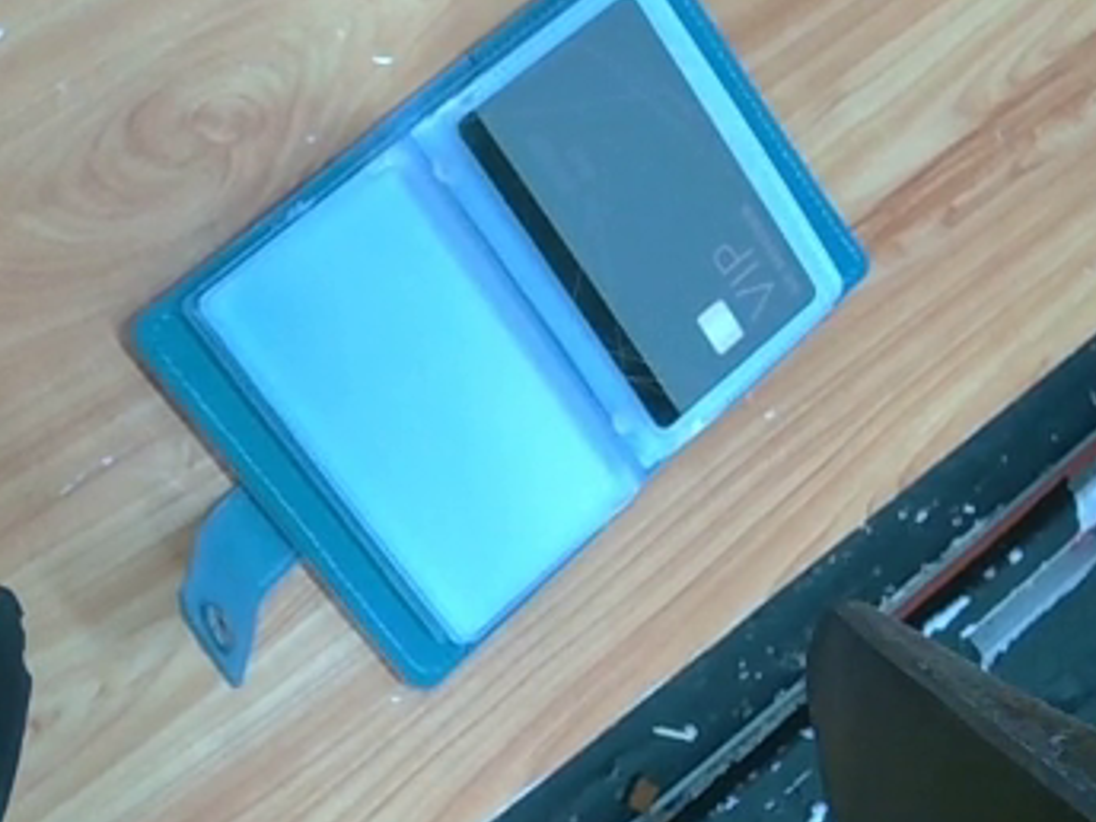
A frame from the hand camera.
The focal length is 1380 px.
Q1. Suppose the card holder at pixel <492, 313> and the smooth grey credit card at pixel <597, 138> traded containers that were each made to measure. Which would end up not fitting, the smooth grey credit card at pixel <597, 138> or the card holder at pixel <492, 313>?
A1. The card holder.

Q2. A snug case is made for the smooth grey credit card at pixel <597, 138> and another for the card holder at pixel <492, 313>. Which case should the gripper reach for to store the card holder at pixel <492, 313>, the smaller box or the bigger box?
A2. The bigger box.

